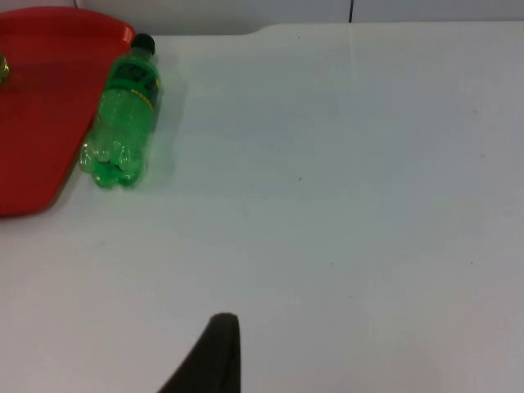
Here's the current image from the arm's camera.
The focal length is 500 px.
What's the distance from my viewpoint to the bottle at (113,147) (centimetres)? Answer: It's roughly 50.6 cm from the lens.
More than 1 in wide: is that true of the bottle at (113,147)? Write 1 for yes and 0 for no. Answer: 1
